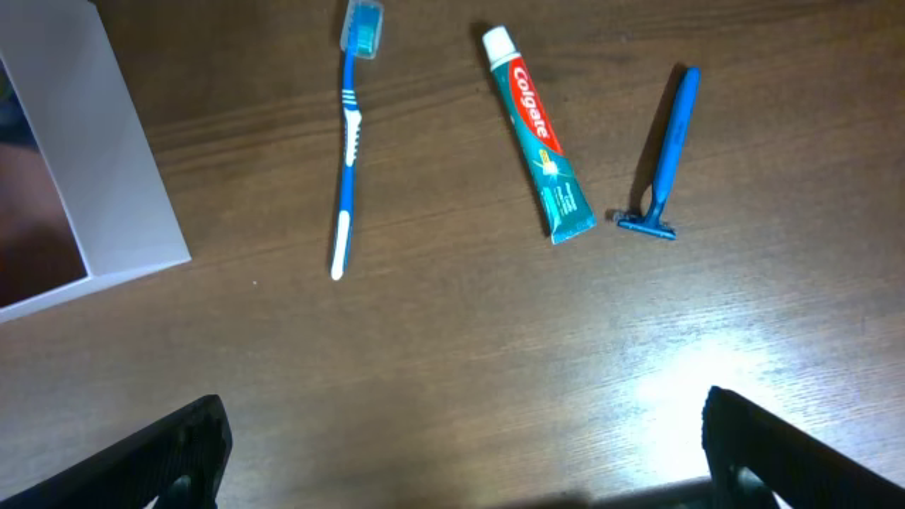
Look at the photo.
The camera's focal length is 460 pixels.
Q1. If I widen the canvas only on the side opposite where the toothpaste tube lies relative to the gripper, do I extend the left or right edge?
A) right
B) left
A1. B

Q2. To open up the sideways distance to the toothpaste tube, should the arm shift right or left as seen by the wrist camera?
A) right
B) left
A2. B

